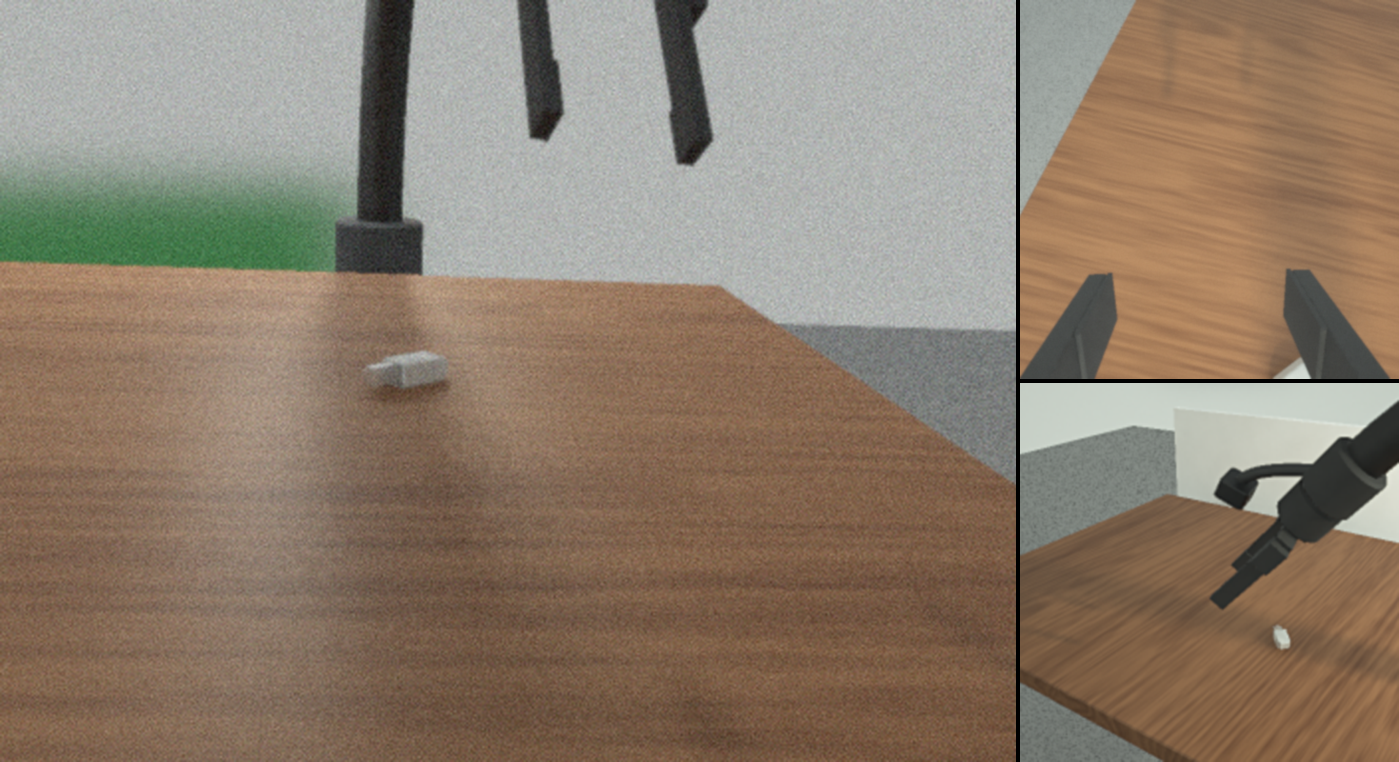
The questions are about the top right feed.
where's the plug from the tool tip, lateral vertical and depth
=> The plug is 7.1 centimetres to the right, 11.3 centimetres down and 6.6 centimetres forward.
